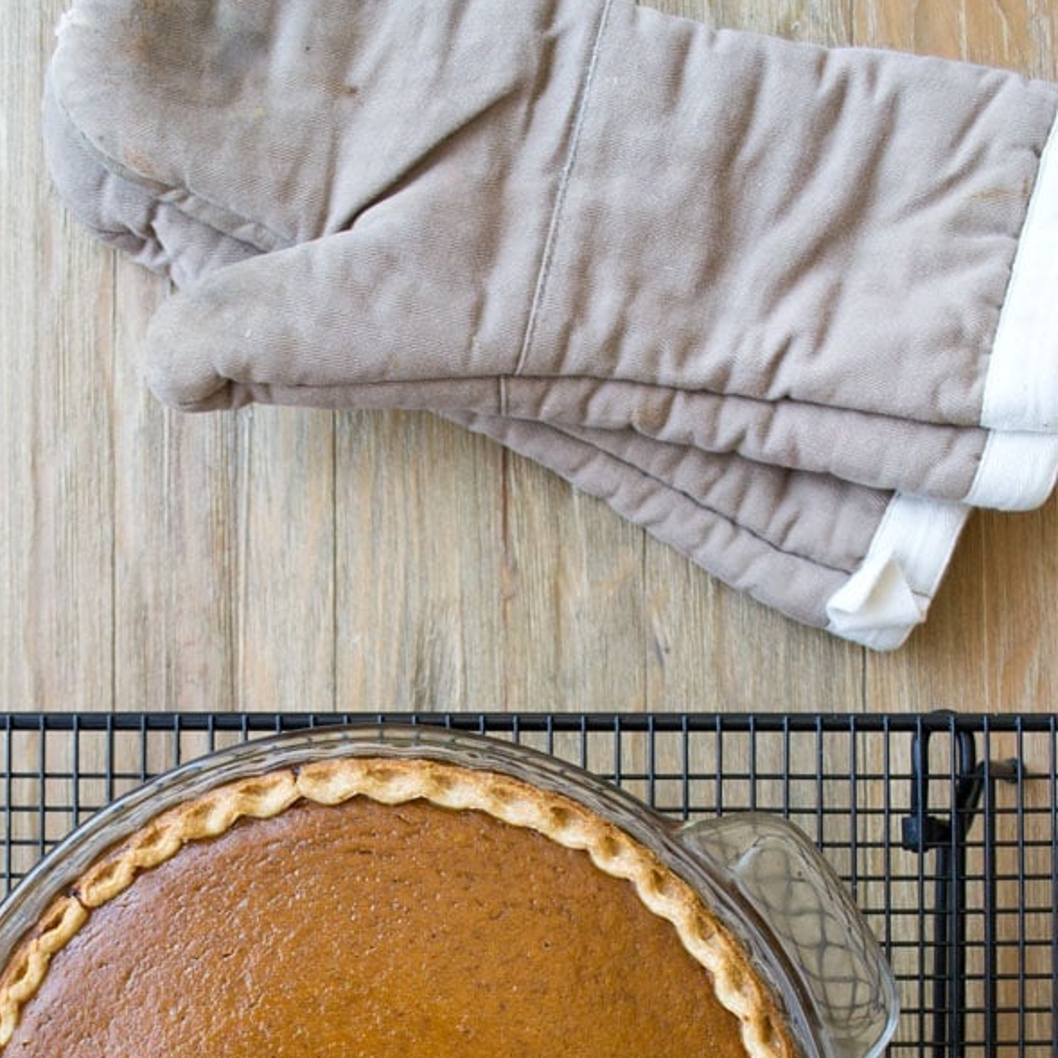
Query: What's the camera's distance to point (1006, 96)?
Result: 77.1 cm.
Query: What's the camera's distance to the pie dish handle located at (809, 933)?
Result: 61.4 cm.
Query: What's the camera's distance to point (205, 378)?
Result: 78.5 cm.
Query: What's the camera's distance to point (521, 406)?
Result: 79.1 cm.
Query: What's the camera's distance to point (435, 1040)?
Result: 56.4 cm.
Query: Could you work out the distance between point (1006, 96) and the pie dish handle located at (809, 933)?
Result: 31.1 cm.
